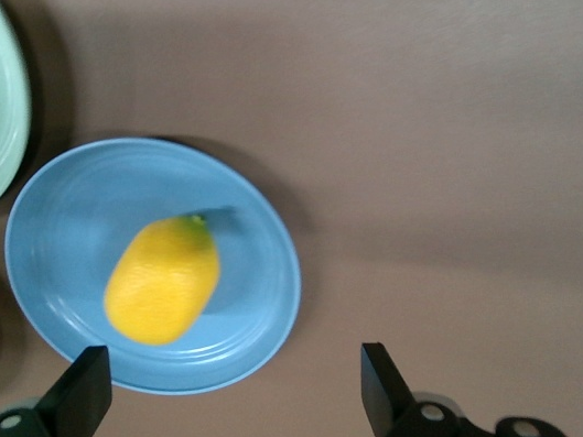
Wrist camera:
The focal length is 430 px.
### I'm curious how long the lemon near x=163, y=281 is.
83 millimetres.

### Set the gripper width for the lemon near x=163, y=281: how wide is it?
58 millimetres.

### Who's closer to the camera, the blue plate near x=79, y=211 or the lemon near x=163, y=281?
The lemon.

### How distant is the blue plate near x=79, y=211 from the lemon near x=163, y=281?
86 millimetres.

